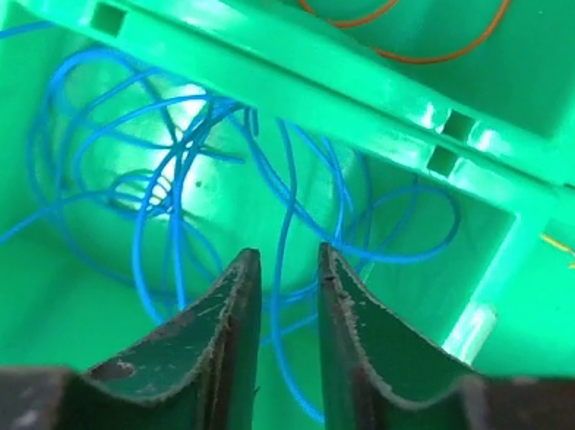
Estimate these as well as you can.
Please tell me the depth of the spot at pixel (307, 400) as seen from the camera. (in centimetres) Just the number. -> 21.3
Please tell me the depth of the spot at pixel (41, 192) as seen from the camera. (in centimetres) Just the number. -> 22.1
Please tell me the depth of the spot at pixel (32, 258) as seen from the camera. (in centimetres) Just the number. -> 22.5
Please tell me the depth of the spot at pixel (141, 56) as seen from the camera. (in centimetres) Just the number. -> 13.5
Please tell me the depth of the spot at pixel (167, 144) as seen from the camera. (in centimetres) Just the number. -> 22.1
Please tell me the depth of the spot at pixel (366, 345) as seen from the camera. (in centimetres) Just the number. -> 8.5
